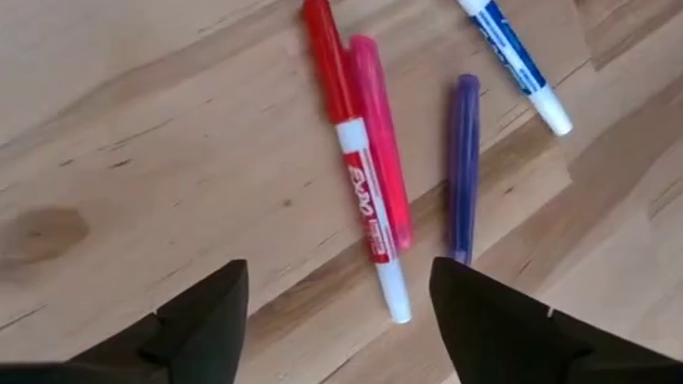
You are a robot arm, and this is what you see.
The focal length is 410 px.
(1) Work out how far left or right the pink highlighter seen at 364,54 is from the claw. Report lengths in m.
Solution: right: 0.012 meters
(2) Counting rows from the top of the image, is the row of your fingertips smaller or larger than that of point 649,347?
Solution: smaller
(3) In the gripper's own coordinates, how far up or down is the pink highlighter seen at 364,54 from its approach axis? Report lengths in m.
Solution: up: 0.055 meters
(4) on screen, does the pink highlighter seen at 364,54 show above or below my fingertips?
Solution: above
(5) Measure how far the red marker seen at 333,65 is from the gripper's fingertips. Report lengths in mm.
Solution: about 83 millimeters
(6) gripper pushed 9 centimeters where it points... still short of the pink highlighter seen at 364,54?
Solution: no
